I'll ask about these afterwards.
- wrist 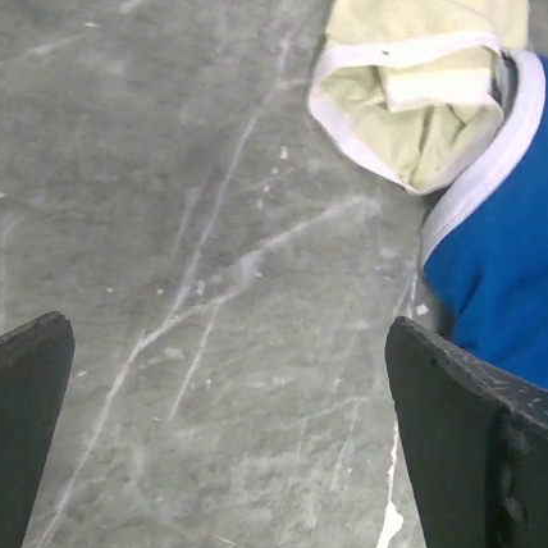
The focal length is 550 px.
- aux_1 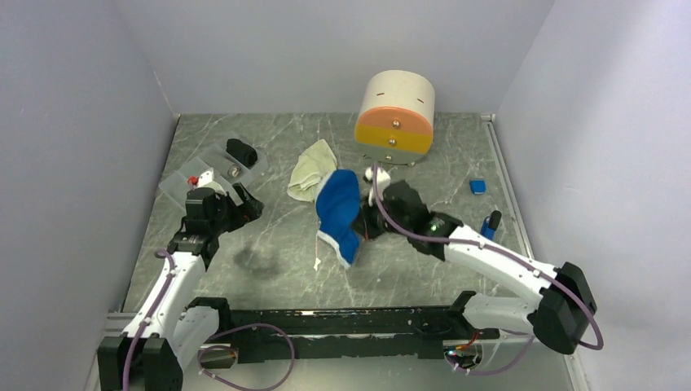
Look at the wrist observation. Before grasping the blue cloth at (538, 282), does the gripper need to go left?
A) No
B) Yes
A) No
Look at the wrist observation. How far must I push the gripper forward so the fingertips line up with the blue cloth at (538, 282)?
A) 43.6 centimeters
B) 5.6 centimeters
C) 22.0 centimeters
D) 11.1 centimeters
D) 11.1 centimeters
